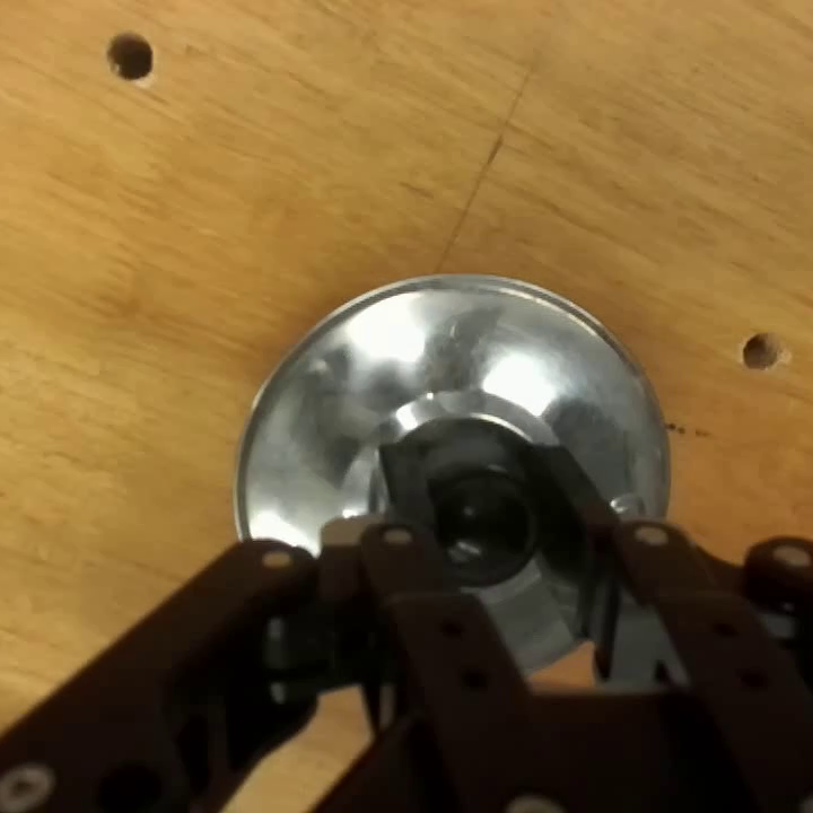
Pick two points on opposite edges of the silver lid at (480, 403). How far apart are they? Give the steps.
Physical size ≈ 8.4 cm
Endpoints: (245, 429), (650, 385)
Apparent size = √((650 − 245)² + (429 − 385)²) = 407 px
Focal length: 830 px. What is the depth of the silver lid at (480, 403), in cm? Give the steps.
Depth = focal length × physical size ÷ apparent size = 830 × 8.4 ÷ 407 = 17.1 cm
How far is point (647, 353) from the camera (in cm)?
19.1
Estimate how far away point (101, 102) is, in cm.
17.4
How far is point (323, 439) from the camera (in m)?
0.168
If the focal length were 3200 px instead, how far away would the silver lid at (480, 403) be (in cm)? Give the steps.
Depth = focal length × physical size ÷ apparent size = 3200 × 8.4 ÷ 407 = 66.0 cm
